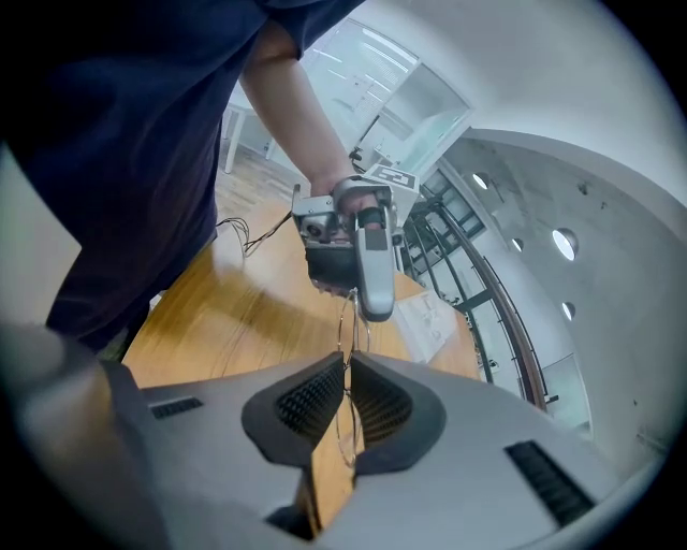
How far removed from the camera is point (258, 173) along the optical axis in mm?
1967

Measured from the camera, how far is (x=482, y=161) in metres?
3.330

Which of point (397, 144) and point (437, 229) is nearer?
point (397, 144)

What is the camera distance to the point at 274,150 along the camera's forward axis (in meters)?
2.268

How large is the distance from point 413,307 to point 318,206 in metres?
0.384

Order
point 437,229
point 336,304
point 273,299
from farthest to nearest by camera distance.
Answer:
point 437,229 > point 336,304 > point 273,299

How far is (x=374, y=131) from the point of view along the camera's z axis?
283.6 cm

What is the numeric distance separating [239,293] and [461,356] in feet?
2.378

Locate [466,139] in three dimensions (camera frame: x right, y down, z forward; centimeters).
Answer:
(329.9, -369.5, 310.1)

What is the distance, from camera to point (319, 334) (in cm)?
28.2

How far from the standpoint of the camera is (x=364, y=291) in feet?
0.419

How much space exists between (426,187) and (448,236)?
2407 mm

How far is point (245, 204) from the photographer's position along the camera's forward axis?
5.007ft

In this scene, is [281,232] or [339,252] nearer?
[339,252]

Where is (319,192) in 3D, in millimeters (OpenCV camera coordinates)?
(-36, -105, 198)

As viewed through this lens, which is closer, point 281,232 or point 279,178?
point 281,232

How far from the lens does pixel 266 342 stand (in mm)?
226

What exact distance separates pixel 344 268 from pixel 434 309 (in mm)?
451

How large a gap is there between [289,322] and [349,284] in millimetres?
158

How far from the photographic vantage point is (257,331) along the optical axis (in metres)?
0.226

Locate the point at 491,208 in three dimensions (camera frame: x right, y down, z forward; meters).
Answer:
(4.602, -2.047, 3.979)

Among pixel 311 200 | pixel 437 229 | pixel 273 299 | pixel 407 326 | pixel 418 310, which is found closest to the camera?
pixel 311 200

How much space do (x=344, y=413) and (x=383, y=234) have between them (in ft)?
0.923
